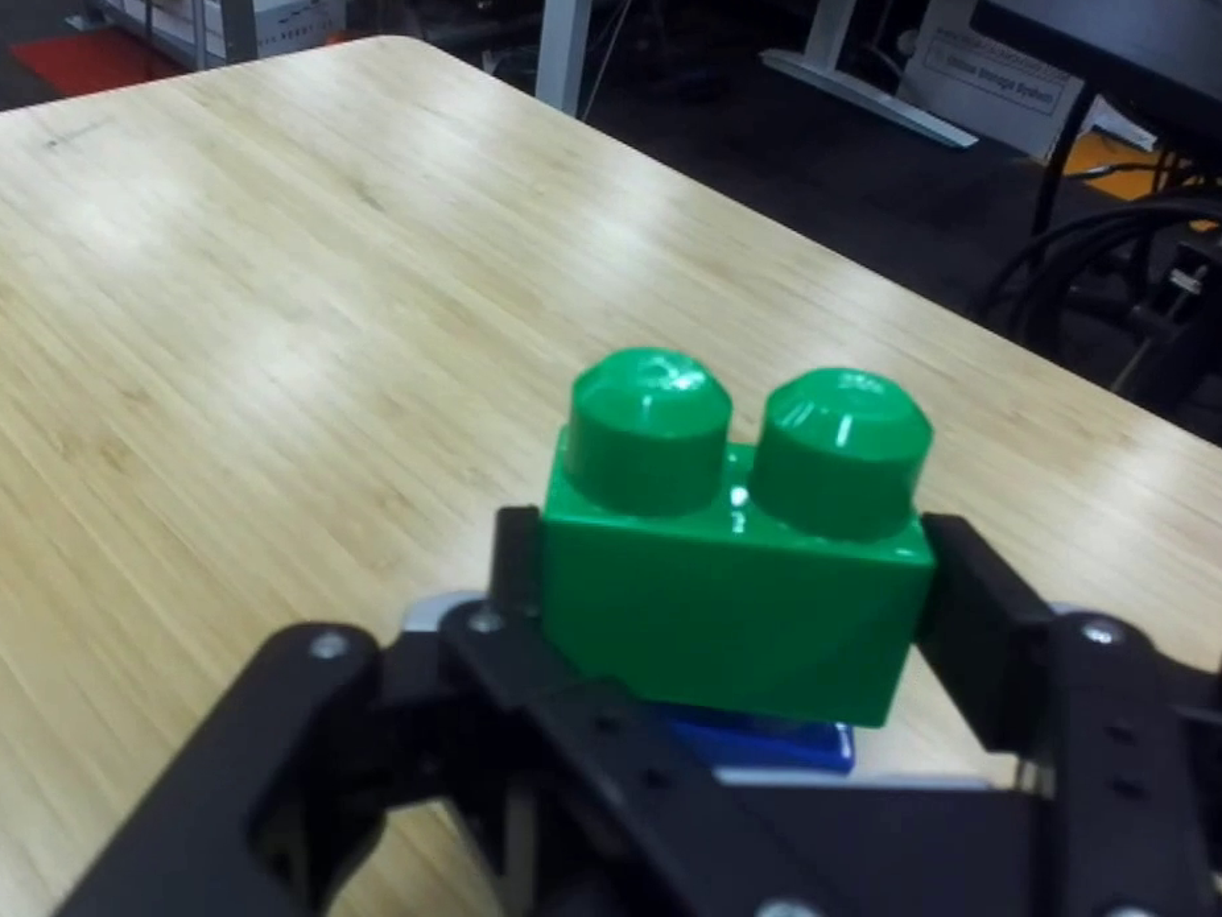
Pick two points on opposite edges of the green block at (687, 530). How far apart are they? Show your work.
True size ≈ 6.0 cm
Opposite edges: (544, 515), (932, 556)
Apparent size = sqrt((932 - 544)^2 + (556 - 515)^2) = 390 px
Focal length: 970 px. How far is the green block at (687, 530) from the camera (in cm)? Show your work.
Depth = focal length * true size / apparent size = 970 * 6.0 / 390 = 14.9 cm
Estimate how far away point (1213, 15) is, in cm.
54.2
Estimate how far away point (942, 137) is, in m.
2.390
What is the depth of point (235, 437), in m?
0.273
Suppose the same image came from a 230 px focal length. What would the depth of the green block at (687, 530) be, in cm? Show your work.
Depth = focal length * true size / apparent size = 230 * 6.0 / 390 = 3.5 cm
